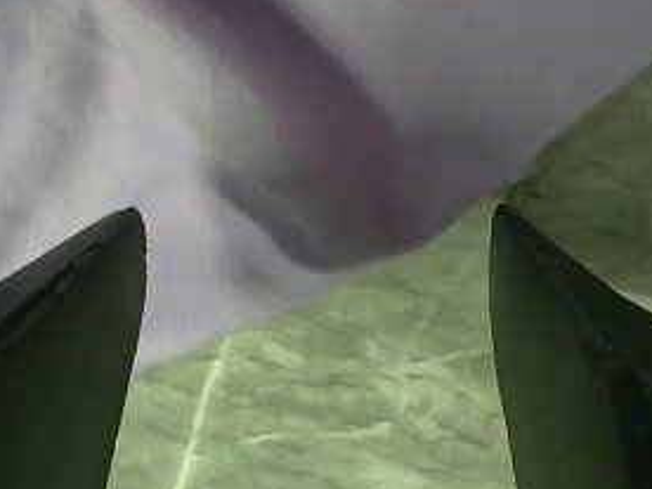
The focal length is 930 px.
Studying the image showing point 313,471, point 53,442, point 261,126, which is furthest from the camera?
point 313,471

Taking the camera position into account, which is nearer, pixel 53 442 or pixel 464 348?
pixel 53 442

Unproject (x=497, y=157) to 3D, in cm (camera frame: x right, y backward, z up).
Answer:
(2.5, -13.6, 1.3)

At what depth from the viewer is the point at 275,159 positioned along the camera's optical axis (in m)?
0.140

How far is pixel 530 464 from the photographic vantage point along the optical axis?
0.118 metres

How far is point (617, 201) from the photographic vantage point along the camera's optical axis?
136mm

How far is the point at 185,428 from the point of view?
0.779ft

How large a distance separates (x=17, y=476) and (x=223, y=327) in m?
0.084

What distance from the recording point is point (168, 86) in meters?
0.138

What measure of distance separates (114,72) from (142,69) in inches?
0.58

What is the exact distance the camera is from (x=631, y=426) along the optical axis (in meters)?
0.075

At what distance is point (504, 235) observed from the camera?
0.134m

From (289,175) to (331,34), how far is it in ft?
0.076

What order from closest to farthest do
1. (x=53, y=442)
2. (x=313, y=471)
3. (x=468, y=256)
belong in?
(x=53, y=442) → (x=468, y=256) → (x=313, y=471)

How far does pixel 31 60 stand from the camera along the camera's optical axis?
16.2cm

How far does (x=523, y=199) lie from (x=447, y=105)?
2.1 cm

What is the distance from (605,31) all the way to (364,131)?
0.130 feet

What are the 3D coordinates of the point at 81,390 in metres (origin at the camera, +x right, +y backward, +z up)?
(-0.030, -0.118, -0.018)

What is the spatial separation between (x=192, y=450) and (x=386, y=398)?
7.1 cm

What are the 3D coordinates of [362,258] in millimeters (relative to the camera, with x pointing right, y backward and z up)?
(6, -155, -2)

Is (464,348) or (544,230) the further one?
(464,348)

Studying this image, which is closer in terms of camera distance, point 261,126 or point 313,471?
point 261,126

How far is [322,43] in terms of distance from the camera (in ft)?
0.437
